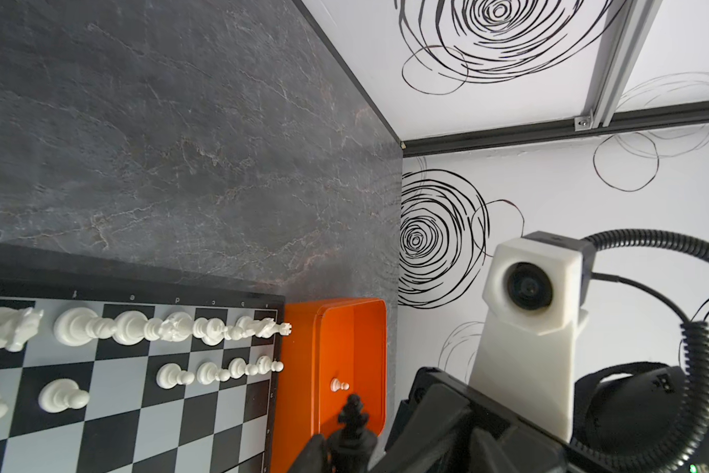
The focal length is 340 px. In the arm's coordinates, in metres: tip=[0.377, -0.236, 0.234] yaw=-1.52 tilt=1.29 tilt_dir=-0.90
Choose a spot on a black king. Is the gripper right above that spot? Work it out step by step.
Black king: pixel (352, 444)
Spot straight below the gripper: (9, 394)
Error right in the image ≈ -0.016 m (as if seen from straight overhead; perspective puts the point's pixel right of the landing spot)
Error up in the image ≈ 0.006 m (as if seen from straight overhead; perspective puts the point's pixel below the landing spot)
Image right, in the arm's axes = (cos(yaw), sin(yaw)) = (cos(-1.52), sin(-1.52)) = (0.051, -0.999)
Image up, in the arm's axes = (-sin(yaw), cos(yaw)) = (0.999, 0.051)
Move = error right · image right + error up · image up = -0.016 · (0.051, -0.999) + 0.006 · (0.999, 0.051) = (0.005, 0.016) m
Target = tip + move = (0.377, -0.236) + (0.005, 0.016) = (0.382, -0.220) m
Length of the move = √(0.005² + 0.016²) = 0.017 m
Lined up (within 0.02 m)? 0.017 < 0.02, so yes
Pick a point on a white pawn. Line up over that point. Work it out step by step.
White pawn: pixel (339, 384)
Spot straight below the gripper: (9, 394)
Error right in the image ≈ 0.353 m
Error up in the image ≈ -0.071 m (as if seen from straight overhead; perspective puts the point's pixel above the landing spot)
Image right, in the arm's axes = (cos(yaw), sin(yaw)) = (cos(-1.52), sin(-1.52)) = (0.051, -0.999)
Image up, in the arm's axes = (-sin(yaw), cos(yaw)) = (0.999, 0.051)
Move = error right · image right + error up · image up = 0.353 · (0.051, -0.999) + (-0.071) · (0.999, 0.051) = (-0.053, -0.356) m
Target = tip + move = (0.377, -0.236) + (-0.053, -0.356) = (0.324, -0.592) m
Length of the move = √((-0.053)² + (-0.356)²) = 0.360 m
Lined up already (within 0.02 m)? 0.360 ≥ 0.02, so no
